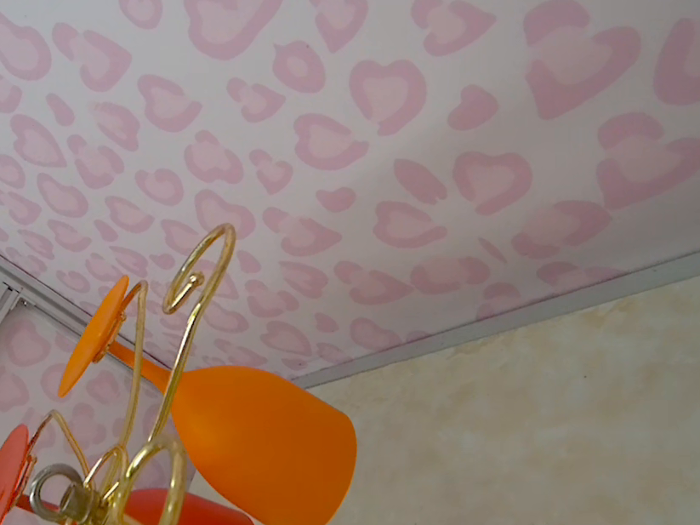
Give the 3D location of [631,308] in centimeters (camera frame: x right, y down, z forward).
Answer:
(20.3, 3.5, 52.0)

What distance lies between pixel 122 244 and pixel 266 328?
218 millimetres

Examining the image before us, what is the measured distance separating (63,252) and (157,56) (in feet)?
1.25

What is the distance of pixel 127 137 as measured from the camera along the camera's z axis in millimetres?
564

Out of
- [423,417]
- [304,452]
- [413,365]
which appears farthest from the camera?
[413,365]

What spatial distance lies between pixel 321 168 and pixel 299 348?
305mm

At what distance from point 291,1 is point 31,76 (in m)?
0.29

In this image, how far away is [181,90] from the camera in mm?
510

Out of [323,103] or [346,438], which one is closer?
[346,438]

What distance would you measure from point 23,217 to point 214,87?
0.40m

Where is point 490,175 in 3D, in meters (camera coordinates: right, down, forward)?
(0.104, -0.064, 0.516)

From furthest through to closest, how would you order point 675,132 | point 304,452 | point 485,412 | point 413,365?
point 413,365 > point 485,412 > point 675,132 > point 304,452

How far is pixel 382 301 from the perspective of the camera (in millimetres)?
666

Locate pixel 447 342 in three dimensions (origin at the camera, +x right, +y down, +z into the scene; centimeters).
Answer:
(9.1, 7.8, 63.6)

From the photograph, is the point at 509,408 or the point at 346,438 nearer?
the point at 346,438

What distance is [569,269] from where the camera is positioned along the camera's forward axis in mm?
573

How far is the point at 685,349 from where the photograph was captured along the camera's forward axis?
0.47 metres

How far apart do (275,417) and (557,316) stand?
0.32 metres

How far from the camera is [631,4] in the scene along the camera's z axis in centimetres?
40.7

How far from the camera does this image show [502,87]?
1.503 feet

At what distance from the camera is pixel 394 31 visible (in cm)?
44.0

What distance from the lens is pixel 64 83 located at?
1.730 ft

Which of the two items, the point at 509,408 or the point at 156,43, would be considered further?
the point at 509,408
